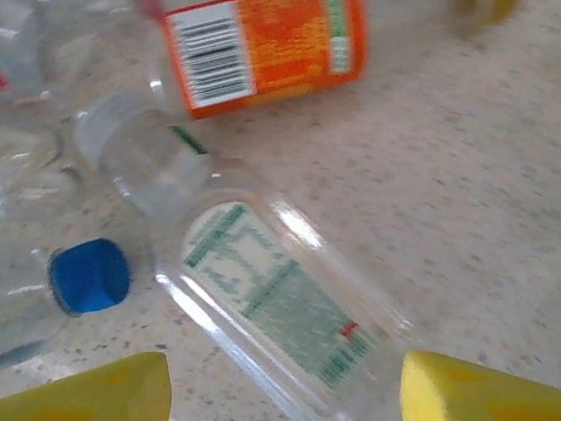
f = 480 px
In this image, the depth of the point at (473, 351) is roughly 21.3 centimeters.
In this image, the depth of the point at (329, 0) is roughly 17.5 centimeters.
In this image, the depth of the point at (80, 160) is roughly 21.8 centimeters.
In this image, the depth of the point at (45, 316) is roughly 20.4 centimeters.
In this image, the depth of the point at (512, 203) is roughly 21.6 centimeters.
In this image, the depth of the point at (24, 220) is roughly 24.2 centimeters.
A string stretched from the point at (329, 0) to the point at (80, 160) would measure 13.1 centimeters.
